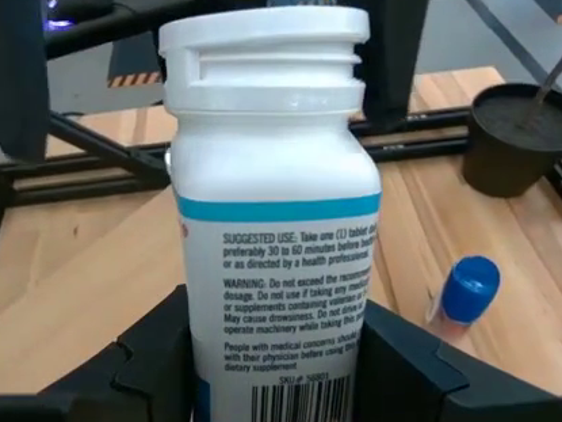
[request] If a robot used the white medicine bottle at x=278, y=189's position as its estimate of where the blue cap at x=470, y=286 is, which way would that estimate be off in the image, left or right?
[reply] Left.
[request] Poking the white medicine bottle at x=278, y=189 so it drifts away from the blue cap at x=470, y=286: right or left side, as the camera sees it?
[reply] Right.
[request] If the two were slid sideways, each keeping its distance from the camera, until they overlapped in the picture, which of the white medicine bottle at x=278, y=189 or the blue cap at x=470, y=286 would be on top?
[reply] The white medicine bottle.
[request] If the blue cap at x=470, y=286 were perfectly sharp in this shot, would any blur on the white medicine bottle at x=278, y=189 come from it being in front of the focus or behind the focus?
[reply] In front of the focus.
